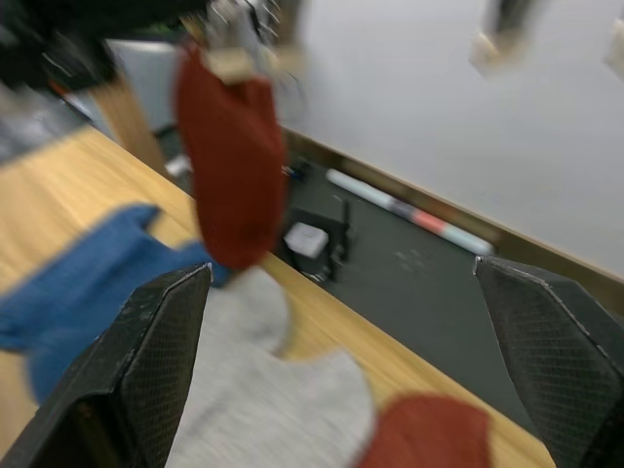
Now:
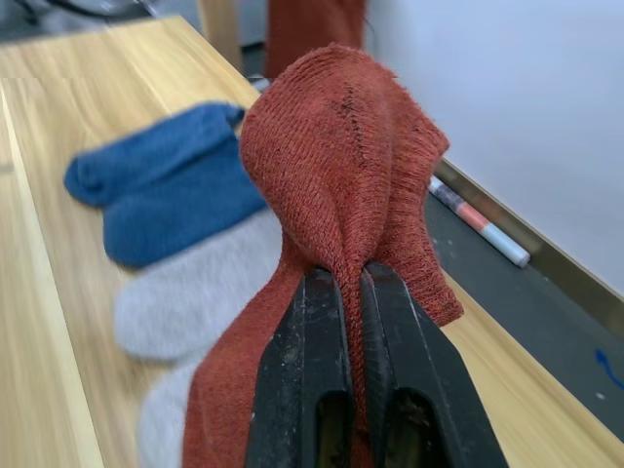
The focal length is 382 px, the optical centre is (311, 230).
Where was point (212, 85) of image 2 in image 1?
[126, 188]
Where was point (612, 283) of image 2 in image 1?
[572, 251]
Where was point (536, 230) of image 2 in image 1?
[490, 220]
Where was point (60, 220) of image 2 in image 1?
out of view
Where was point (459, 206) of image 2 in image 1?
[414, 214]
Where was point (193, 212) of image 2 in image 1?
hidden
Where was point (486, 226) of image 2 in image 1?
[443, 227]
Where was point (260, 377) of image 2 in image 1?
on the gripper
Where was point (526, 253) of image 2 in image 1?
[488, 244]
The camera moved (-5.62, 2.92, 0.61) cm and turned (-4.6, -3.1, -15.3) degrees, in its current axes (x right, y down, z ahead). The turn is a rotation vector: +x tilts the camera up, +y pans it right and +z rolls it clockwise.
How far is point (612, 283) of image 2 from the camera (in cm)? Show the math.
Same point in image 1: (572, 251)
Lens distortion: too large to triangulate
Estimated depth ≈ 93.0 cm
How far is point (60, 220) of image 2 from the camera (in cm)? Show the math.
Same point in image 1: out of view, so can't triangulate
Estimated depth ≈ 31.1 cm
